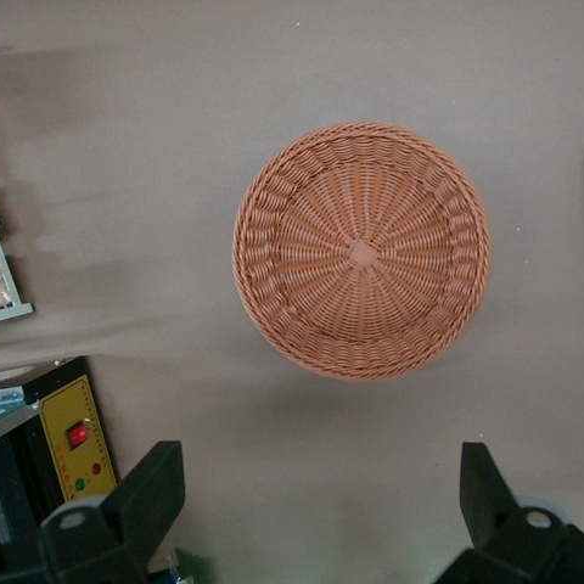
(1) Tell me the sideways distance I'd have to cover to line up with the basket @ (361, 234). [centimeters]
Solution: right by 1.6 cm
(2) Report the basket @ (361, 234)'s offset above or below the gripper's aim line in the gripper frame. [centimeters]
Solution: up by 6.1 cm
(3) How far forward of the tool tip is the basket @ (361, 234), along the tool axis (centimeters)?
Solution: about 42.4 cm
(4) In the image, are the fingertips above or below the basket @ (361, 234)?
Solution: below
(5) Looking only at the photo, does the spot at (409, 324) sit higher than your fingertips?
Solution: yes
